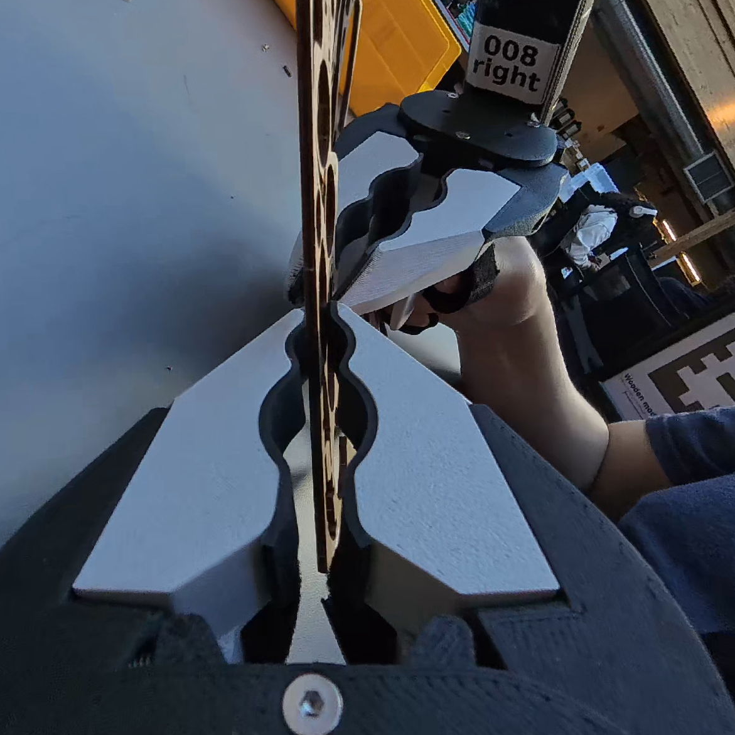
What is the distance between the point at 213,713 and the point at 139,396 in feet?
0.365

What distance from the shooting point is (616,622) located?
0.065m

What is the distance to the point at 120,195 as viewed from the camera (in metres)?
0.175

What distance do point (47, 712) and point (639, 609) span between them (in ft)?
0.221

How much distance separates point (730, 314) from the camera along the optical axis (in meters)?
0.851

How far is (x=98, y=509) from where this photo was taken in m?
0.073

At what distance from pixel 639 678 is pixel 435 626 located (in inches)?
0.88

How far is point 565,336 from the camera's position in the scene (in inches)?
104.74

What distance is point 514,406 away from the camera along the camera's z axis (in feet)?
1.231

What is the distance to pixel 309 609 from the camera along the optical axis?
162 mm

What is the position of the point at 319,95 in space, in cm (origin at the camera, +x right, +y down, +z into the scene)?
(-1.2, -6.5, 11.7)

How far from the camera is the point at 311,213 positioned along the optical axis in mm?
111

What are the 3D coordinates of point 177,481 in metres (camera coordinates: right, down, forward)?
(-0.030, 0.018, 0.078)

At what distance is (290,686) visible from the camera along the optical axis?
0.052 metres

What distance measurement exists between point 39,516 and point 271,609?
9.3cm

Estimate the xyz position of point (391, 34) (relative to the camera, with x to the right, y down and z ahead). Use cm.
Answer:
(1.9, -29.4, 43.9)
